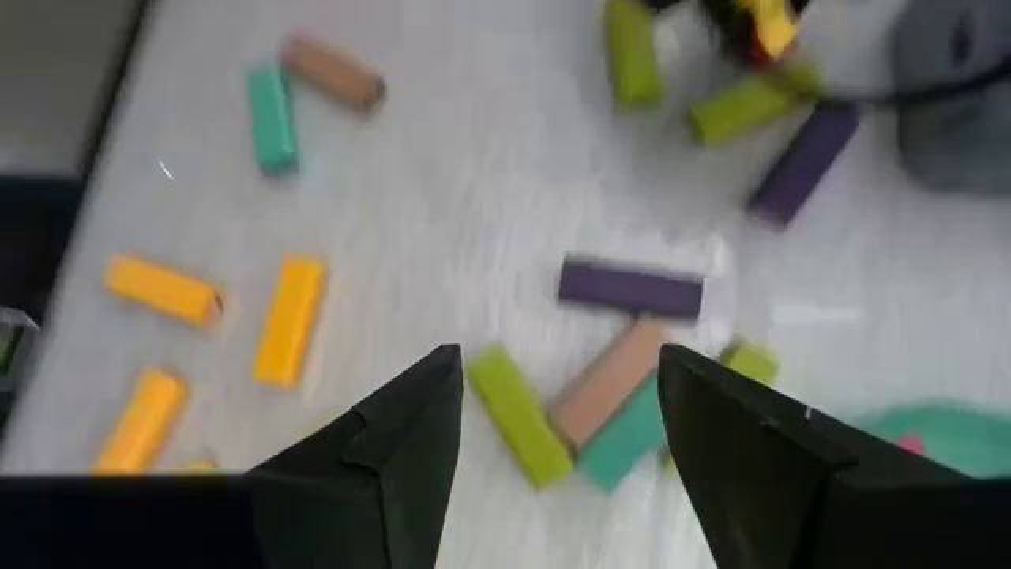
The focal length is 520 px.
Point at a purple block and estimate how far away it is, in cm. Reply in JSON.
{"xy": [798, 171], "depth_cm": 28.6}
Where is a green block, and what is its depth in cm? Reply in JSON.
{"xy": [496, 378], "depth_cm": 27.7}
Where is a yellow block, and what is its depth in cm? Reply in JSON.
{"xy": [304, 275], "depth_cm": 30.6}
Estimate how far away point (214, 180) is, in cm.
34.8
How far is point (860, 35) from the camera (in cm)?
31.3
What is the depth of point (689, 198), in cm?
30.4
